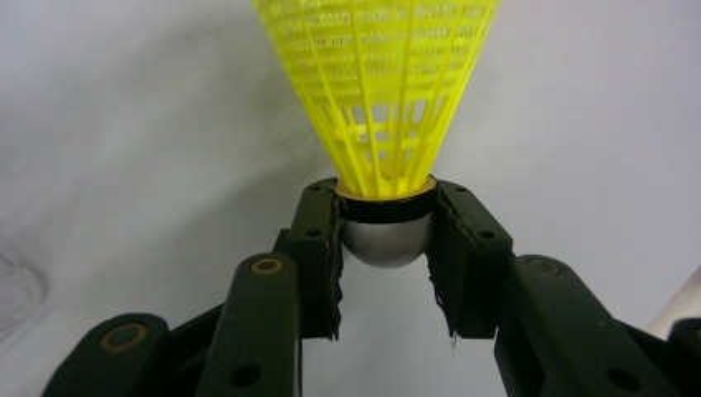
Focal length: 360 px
1.2 inches: is the yellow plastic shuttlecock at 381,91 farther than that from the camera? Answer: Yes.
Between the spot at 182,35 and the spot at 680,182, which is at greater depth? Answer: spot at 680,182
dist the spot at 576,255 to the spot at 182,35, in inches? Number only. Answer: 7.0
The spot at 539,73 and the spot at 551,295: which one is nearer to the camera? Answer: spot at 551,295
